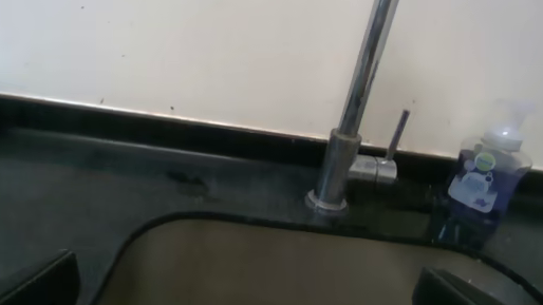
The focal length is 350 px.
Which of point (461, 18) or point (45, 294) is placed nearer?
point (45, 294)

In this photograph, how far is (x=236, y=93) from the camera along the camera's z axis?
51.5 cm

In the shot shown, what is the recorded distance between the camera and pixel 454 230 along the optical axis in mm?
470

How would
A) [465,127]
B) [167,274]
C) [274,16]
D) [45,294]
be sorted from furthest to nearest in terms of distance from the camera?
[465,127]
[274,16]
[167,274]
[45,294]

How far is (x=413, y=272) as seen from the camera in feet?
1.377

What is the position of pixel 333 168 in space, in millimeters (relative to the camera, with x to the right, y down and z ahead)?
(77, 20, 443)

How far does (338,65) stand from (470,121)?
242mm

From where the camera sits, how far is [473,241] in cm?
45.6

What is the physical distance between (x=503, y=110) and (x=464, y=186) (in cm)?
15.7

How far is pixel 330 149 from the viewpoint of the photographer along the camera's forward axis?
442 millimetres

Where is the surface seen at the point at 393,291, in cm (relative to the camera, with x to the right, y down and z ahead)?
(14.3, 16.5, 41.4)

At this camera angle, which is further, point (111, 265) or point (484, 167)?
point (484, 167)

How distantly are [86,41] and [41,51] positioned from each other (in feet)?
0.213

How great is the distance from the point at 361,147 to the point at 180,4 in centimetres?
33.9

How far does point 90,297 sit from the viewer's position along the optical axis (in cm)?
26.0

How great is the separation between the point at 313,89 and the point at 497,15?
0.903ft

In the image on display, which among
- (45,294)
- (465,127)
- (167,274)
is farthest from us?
(465,127)

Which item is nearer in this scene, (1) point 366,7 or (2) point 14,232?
(2) point 14,232

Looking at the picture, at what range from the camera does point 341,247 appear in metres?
0.408

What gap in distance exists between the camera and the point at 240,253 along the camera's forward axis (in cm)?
38.6

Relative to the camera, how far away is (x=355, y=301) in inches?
16.04

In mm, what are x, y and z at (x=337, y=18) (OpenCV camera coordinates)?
(91, -186, 487)

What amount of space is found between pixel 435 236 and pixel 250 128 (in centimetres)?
29.4
